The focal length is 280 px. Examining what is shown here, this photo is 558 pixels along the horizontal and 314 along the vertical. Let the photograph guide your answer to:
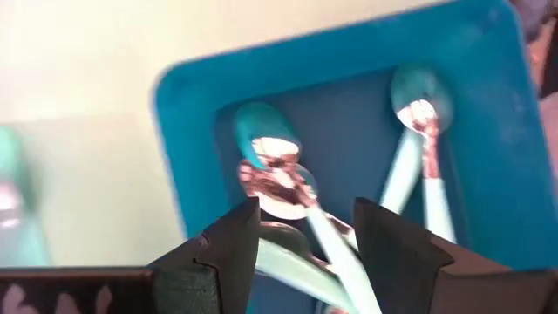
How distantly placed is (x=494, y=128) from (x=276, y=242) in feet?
0.47

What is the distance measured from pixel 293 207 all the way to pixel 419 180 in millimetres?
93

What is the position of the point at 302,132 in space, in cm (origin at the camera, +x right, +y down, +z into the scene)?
(1.5, -2.0, 20.4)

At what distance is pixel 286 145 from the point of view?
0.627 ft

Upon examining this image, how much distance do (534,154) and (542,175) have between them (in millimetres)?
11

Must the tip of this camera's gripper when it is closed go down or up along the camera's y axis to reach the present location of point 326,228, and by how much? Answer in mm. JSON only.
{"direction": "down", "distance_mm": 25}

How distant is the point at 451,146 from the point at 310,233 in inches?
4.57

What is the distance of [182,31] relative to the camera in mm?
205

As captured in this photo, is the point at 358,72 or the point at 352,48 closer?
the point at 352,48

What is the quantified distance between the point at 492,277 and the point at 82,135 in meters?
0.24

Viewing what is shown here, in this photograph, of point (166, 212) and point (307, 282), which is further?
point (166, 212)

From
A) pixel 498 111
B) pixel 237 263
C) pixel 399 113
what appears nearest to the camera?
pixel 237 263

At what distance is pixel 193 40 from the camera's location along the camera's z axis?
0.20 meters

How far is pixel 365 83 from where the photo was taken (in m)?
0.20

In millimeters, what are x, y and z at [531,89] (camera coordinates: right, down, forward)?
(120, -34, 134)

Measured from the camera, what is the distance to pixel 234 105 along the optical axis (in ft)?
0.67

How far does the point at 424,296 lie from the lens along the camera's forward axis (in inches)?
2.46

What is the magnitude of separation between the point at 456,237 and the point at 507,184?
6.0 cm

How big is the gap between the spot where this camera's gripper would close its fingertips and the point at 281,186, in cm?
7.8

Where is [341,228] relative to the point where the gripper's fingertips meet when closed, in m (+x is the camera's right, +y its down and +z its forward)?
(0.029, 0.026, 0.074)

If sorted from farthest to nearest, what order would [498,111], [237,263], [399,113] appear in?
1. [399,113]
2. [498,111]
3. [237,263]

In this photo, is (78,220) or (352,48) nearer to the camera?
(352,48)

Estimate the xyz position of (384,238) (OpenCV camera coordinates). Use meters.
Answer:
(0.029, 0.022, 0.080)

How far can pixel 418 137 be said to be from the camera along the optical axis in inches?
7.55

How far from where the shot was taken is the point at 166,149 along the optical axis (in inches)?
5.47

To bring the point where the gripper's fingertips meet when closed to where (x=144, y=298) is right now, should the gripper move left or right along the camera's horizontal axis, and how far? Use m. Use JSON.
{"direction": "left", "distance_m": 0.028}

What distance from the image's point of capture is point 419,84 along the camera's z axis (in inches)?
7.42
